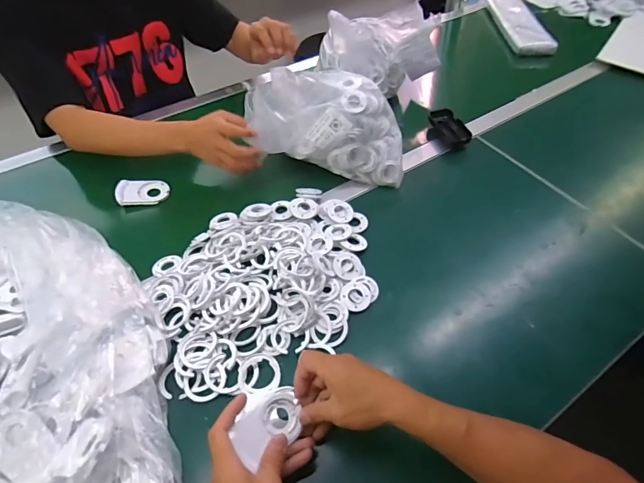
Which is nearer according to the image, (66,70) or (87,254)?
(87,254)

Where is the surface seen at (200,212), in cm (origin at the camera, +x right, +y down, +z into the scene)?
(-36.0, -8.8, 125.1)

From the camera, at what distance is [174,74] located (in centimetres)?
96.6

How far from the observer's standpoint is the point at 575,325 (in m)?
0.550

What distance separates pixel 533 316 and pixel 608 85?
78.0 centimetres

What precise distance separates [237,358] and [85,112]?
0.542m

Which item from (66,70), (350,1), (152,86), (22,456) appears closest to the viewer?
(22,456)

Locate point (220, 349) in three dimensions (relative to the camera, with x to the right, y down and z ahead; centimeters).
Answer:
(-13.3, 14.2, 55.0)

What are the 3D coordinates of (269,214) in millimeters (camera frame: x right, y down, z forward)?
(-86, -46, 693)

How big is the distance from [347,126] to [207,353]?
41.2cm

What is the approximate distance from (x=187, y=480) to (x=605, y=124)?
3.824ft

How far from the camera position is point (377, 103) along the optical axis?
0.712 m

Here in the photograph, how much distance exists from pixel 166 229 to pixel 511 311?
99.6 cm

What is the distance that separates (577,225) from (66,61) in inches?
38.41

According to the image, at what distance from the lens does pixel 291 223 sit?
0.667m

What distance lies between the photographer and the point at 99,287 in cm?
52.8

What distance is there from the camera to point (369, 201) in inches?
28.26

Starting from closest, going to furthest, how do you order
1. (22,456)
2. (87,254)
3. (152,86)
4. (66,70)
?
(22,456) → (87,254) → (66,70) → (152,86)

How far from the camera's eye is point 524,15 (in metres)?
1.126

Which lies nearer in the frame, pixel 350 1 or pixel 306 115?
pixel 306 115

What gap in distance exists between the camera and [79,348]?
50.3 centimetres

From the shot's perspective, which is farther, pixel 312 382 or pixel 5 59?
pixel 5 59

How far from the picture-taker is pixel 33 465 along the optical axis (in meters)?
0.457
